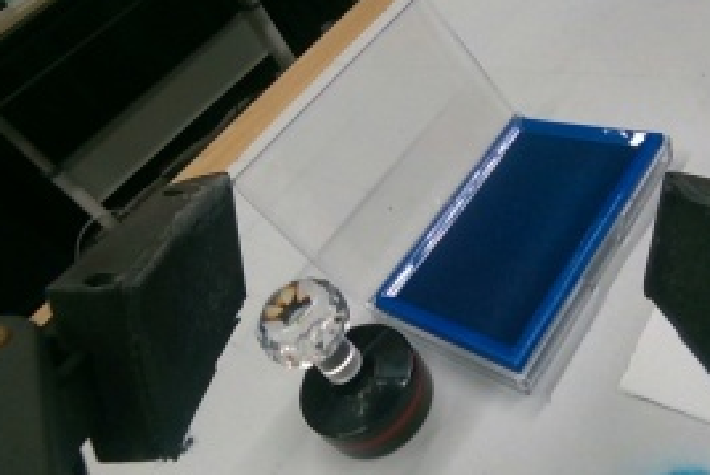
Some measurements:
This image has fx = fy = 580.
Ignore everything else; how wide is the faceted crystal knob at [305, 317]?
31 mm.
